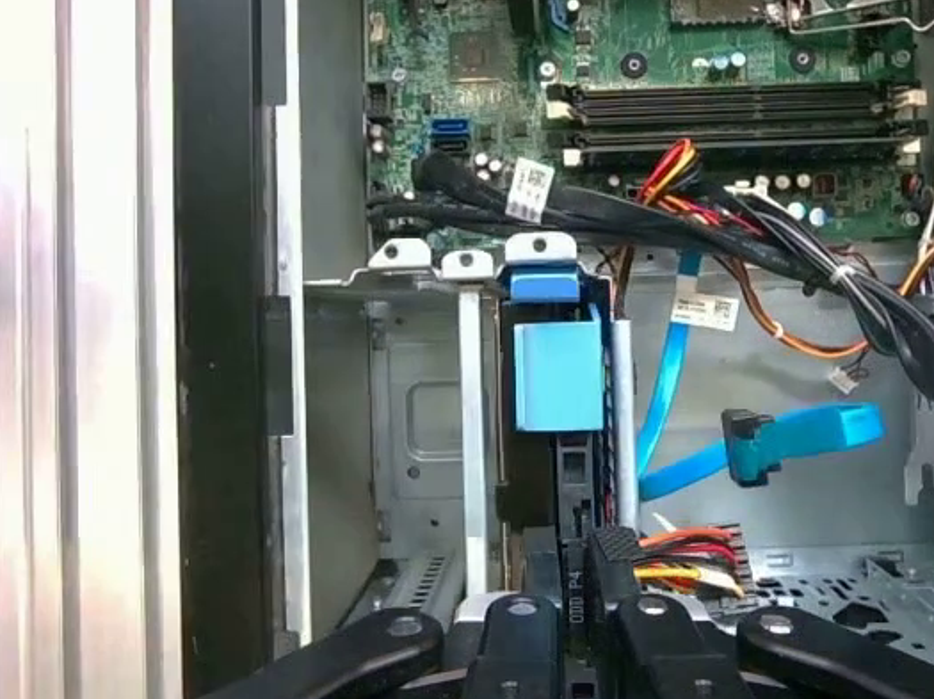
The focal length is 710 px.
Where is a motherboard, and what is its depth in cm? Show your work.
Pixel: (575, 15)
Endpoints: (367, 48), (913, 48)
Size in pixels = 913 - 367 = 546 px
Real size ≈ 24.4 cm
Distance = focal length * real size / size in pixels = 710 * 24.4 / 546 = 31.7 cm
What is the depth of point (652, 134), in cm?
30.6
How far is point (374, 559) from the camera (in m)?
0.304
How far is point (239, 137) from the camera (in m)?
0.157
